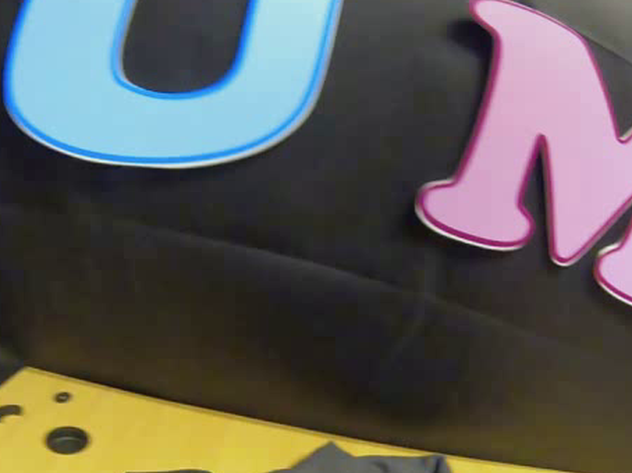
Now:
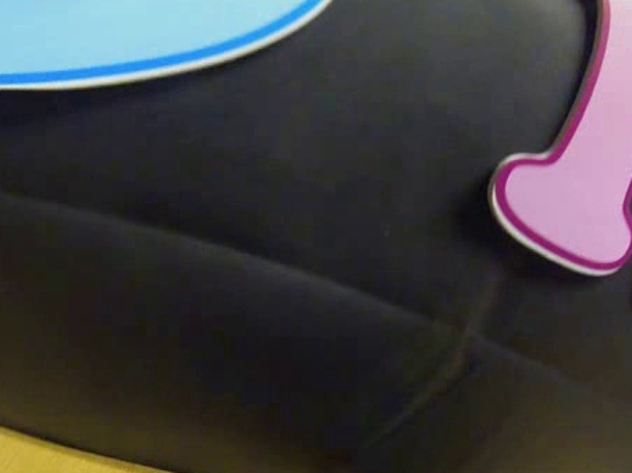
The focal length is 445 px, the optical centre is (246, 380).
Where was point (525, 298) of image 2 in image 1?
[457, 270]
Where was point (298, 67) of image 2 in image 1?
[296, 151]
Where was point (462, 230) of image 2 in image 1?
[405, 229]
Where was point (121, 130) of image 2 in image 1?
[204, 191]
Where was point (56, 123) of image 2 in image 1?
[165, 187]
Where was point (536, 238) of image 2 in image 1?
[453, 231]
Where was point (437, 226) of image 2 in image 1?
[388, 232]
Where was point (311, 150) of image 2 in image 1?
[309, 197]
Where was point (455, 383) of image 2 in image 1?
[425, 331]
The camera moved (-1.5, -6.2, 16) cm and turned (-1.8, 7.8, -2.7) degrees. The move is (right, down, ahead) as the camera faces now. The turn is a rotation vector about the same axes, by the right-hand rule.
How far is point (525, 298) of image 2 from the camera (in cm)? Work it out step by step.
Same point in image 1: (457, 270)
Lens distortion: too large to triangulate
Depth ~ 21.4 cm
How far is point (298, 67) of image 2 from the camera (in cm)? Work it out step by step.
Same point in image 1: (296, 151)
Lens distortion: too large to triangulate
Depth ~ 14.5 cm
